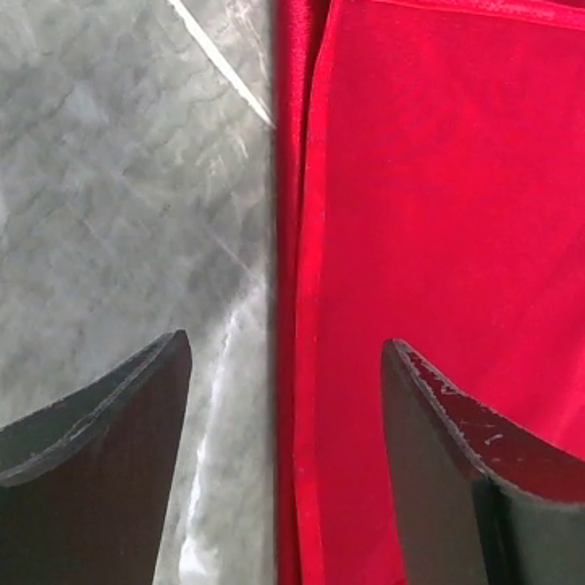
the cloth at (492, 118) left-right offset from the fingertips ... 7 cm right
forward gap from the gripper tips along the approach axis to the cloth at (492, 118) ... 11 cm
